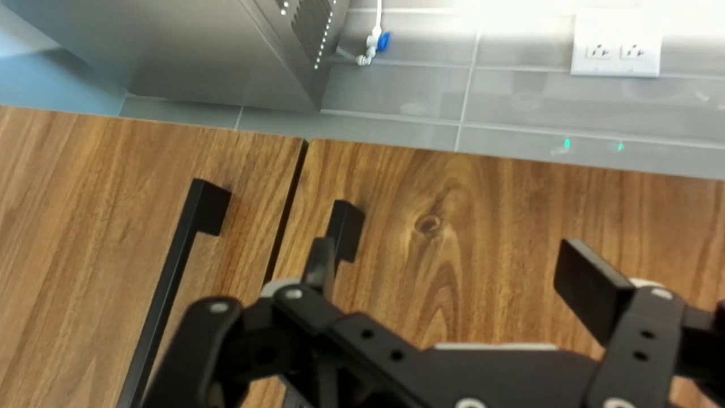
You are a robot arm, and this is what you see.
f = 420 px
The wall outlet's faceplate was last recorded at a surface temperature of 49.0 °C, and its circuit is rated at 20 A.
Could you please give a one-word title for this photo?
Cabinets
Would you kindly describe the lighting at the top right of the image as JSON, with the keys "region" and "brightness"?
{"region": "top right", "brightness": "very bright"}
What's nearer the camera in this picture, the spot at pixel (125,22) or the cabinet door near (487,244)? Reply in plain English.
Of the spot at pixel (125,22) and the cabinet door near (487,244), the camera is closer to the cabinet door near (487,244).
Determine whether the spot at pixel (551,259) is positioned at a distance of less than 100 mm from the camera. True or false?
false
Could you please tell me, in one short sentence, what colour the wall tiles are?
The wall tiles are grey.
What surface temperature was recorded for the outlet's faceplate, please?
49.0 °C
